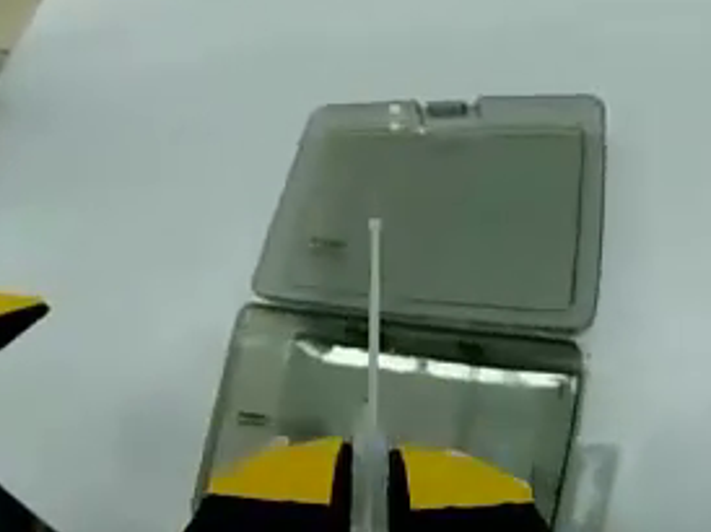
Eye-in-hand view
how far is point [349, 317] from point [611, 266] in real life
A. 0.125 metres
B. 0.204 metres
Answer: A
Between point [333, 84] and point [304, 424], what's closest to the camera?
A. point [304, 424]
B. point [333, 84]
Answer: A
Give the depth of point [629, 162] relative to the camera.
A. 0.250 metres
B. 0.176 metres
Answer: A
